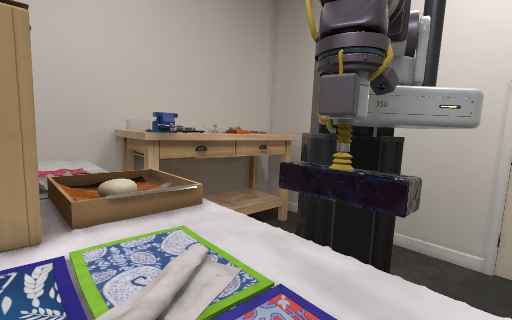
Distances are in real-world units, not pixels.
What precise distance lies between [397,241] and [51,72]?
9.449ft

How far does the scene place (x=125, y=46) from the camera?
199.1 cm

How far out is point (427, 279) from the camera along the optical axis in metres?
1.687

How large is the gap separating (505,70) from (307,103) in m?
1.534

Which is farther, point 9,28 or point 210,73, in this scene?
point 210,73

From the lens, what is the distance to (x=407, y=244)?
2131 millimetres

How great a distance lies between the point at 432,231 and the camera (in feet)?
6.598

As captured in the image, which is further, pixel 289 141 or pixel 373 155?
pixel 289 141

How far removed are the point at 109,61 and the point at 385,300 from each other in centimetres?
224.5

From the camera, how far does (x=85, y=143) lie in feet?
6.175

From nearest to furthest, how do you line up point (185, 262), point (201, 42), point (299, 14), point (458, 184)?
1. point (185, 262)
2. point (458, 184)
3. point (201, 42)
4. point (299, 14)

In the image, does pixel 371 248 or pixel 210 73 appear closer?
pixel 371 248

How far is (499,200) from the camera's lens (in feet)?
5.629

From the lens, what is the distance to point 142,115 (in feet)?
7.007

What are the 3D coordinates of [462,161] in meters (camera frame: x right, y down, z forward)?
(1.480, 0.011, 1.856)

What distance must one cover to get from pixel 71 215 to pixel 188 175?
213.4 centimetres

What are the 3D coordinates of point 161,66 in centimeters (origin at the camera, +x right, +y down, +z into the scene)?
(-80.2, -79.4, 219.8)

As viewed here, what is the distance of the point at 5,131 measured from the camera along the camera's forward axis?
30.9 centimetres

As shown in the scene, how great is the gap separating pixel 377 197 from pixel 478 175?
2.130 m

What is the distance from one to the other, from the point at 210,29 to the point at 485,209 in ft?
8.722

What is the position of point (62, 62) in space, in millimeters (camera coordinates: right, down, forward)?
(-1300, -655, 1739)

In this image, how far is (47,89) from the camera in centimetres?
170.2

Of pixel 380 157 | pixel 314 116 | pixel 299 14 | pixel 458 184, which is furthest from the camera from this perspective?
pixel 299 14
